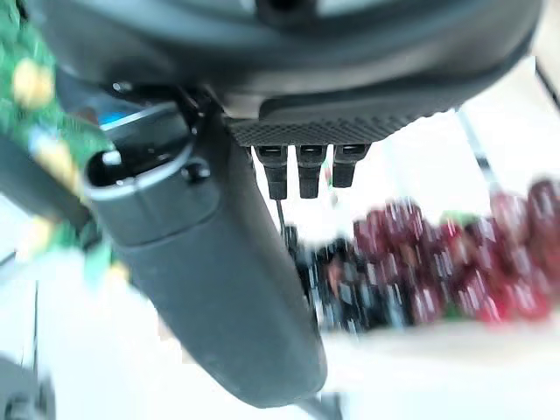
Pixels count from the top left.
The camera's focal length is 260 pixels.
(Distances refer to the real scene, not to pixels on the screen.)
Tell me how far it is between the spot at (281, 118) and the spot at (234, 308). Around 0.048 m, point to point.
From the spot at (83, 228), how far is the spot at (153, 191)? ~0.189 m
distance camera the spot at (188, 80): The spot at (188, 80) sits about 0.049 m away.
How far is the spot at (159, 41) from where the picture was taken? Roughly 0.042 m from the viewpoint.
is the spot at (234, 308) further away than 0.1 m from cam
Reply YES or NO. NO.
